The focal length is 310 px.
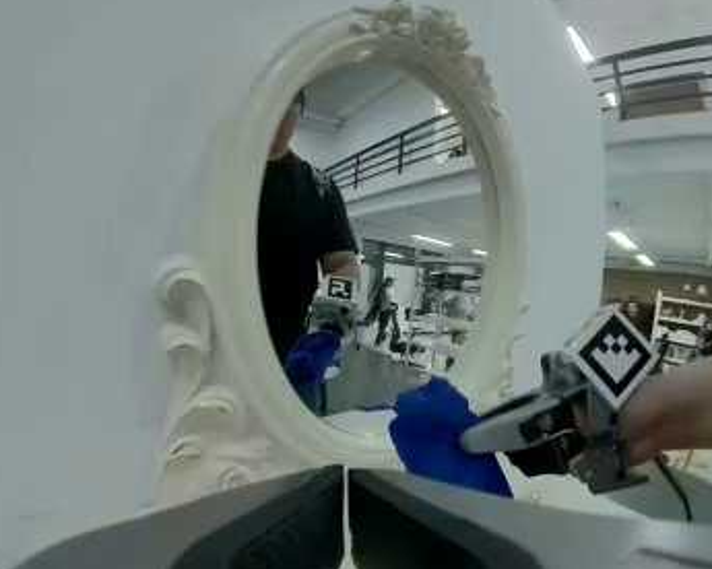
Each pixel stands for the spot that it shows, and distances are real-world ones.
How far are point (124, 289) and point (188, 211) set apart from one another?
0.11 metres

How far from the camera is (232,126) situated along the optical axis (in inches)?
11.17

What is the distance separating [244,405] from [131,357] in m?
0.13

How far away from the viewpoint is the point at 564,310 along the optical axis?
762 mm

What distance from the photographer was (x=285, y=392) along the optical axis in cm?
32.6

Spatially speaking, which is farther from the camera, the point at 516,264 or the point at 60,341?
the point at 516,264

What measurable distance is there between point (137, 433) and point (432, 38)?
0.66 meters

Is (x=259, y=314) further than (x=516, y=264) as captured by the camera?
No

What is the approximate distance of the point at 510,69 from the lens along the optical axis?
564 millimetres

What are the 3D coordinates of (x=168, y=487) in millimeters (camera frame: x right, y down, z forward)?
(-203, 217, 260)

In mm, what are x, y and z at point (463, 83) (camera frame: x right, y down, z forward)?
(179, -335, 465)

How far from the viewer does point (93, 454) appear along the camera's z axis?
9.82 inches

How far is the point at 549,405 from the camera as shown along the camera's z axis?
9.75 inches

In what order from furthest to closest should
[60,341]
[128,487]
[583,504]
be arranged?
1. [583,504]
2. [128,487]
3. [60,341]

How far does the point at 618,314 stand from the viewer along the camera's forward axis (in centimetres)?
23.6

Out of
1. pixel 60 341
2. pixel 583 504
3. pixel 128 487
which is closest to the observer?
pixel 60 341

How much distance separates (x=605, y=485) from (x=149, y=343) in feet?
1.57

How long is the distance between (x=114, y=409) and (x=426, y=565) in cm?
35.4

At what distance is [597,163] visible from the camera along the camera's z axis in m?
0.95

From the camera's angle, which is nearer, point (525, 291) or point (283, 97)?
point (283, 97)

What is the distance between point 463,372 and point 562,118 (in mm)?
750

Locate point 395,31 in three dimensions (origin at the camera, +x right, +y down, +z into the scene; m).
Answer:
(0.057, -0.348, 0.370)

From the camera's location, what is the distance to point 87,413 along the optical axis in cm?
25.0
